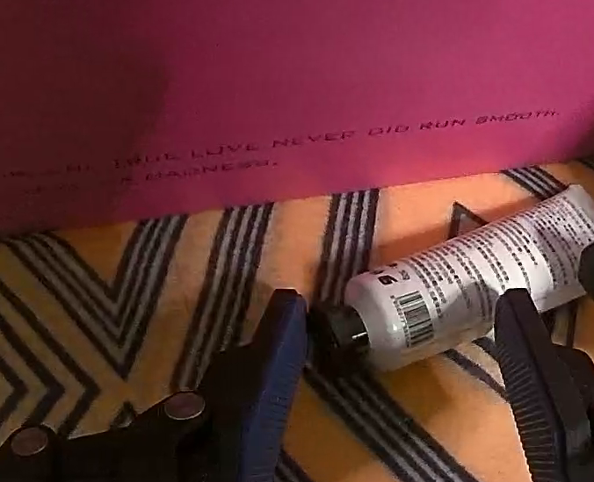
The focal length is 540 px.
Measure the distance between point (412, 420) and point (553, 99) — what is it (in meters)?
0.09

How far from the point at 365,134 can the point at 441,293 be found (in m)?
0.04

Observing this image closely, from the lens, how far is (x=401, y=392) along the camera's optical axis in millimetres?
130

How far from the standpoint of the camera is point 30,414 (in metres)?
0.12

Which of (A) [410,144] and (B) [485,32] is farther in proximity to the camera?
(A) [410,144]

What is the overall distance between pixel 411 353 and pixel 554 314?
0.164 feet

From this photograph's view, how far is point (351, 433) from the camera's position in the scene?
0.409 feet

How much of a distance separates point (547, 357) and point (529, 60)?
70 mm

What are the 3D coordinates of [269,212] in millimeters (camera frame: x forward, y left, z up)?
(152, 8, 8)

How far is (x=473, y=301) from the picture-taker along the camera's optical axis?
12.4 cm

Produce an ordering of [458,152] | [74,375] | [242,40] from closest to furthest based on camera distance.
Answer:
1. [242,40]
2. [74,375]
3. [458,152]

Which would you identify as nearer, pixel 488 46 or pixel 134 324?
pixel 488 46

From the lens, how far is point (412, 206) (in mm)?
157

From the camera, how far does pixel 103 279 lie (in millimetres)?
138

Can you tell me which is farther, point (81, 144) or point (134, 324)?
point (134, 324)

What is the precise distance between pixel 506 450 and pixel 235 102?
0.10 meters

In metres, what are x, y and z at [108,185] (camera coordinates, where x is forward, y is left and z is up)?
(0.128, 0.047, 0.012)

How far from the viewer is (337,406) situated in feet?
0.42

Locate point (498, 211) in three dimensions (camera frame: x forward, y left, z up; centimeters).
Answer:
(15.8, -6.2, 0.8)

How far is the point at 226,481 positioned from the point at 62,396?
69mm

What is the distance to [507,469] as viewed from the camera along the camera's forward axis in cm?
12.0

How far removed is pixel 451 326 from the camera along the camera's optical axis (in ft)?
0.40

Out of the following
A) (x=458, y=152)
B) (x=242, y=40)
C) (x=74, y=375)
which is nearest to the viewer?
(x=242, y=40)
